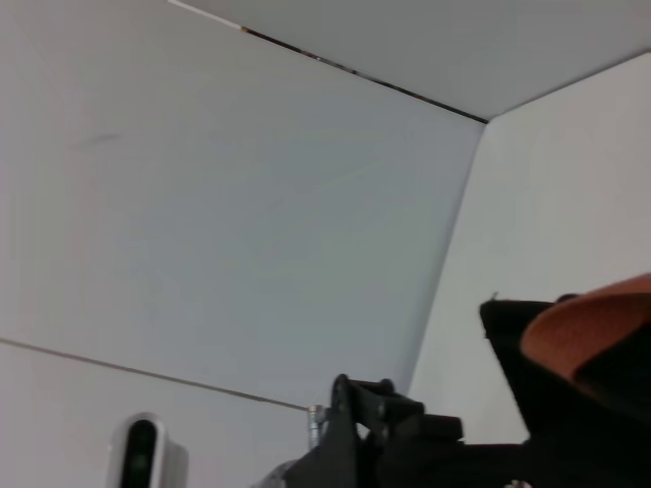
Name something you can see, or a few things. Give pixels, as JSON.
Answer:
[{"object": "orange handle", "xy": [595, 329]}]

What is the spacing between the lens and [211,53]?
711 mm

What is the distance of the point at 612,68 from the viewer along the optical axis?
56.0 centimetres

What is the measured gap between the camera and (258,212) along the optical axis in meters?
0.728

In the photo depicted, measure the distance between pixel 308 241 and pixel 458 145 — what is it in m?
0.228

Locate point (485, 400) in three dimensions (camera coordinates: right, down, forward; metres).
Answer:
(0.147, 0.149, 0.596)

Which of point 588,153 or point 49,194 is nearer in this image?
point 588,153

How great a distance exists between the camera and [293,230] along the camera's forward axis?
0.738 metres

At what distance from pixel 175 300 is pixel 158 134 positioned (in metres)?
0.189

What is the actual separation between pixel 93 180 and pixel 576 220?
498 millimetres

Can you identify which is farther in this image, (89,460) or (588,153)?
(89,460)

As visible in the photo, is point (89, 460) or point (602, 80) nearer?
point (602, 80)

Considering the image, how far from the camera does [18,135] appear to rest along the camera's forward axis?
0.661 m

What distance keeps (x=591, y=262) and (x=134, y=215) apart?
1.553ft

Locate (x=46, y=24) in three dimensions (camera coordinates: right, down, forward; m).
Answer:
(-0.307, -0.237, 0.666)

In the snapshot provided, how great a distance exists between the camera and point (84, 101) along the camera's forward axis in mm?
677

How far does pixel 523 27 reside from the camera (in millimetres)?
547

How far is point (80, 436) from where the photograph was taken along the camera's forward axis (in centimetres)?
68.0
